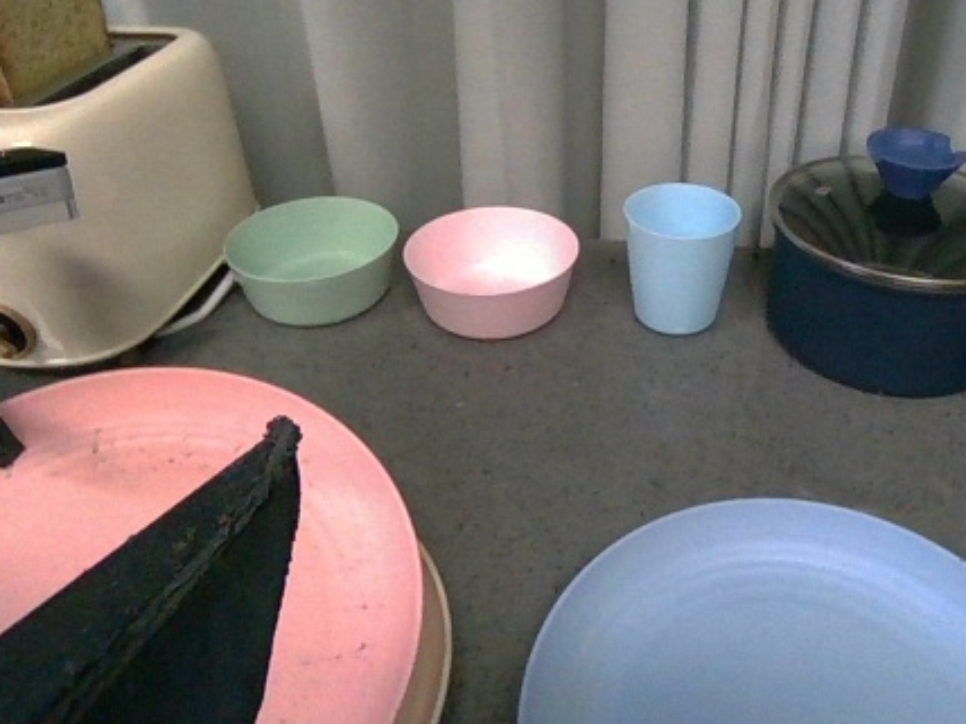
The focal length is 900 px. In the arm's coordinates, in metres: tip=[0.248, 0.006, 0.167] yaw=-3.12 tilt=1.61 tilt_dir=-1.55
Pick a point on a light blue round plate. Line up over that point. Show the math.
Light blue round plate: at (815, 670)
Where the gripper would land: below the image
Gap right in the image ≈ 0.081 m
Gap up in the image ≈ 0.176 m
Image right, in the arm's axes = (cos(yaw), sin(yaw)) = (cos(-3.12), sin(-3.12)) = (-1.000, -0.022)
Image up, in the arm's axes = (-sin(yaw), cos(yaw)) = (0.022, -1.000)
Move = gap right × image right + gap up × image up = 0.081 × (-1.000, -0.022) + 0.176 × (0.022, -1.000) = (-0.077, -0.178) m
Goal = tip + move = (0.248, 0.006) + (-0.077, -0.178) = (0.171, -0.172) m
Distance to move = √((-0.077)² + (-0.178)²) = 0.194 m
Lined up before the move (within 0.02 m)? 0.194 ≥ 0.02, so no
